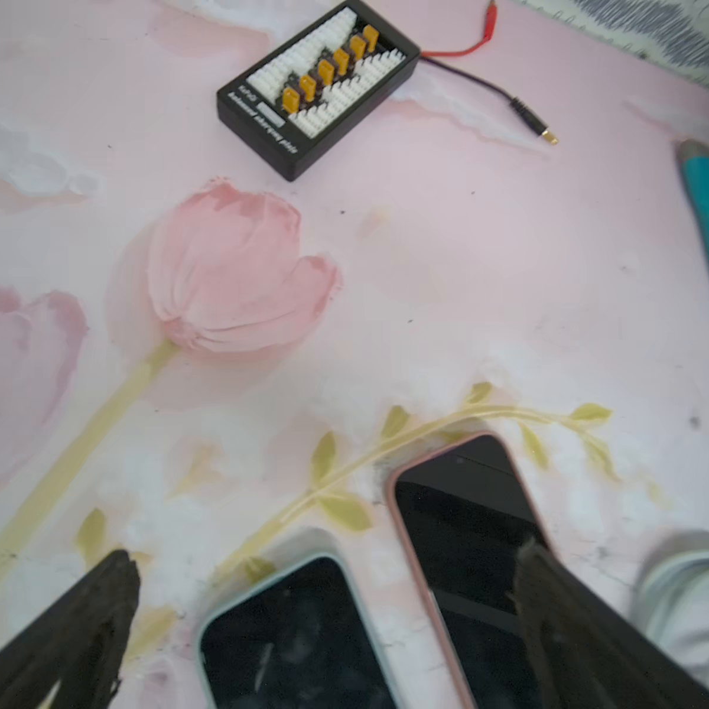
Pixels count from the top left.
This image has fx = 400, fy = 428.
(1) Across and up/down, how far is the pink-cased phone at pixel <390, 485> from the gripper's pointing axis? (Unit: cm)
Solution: right by 3.5 centimeters, then down by 7.1 centimeters
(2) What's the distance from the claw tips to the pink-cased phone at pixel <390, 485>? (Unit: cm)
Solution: approximately 12.5 centimeters
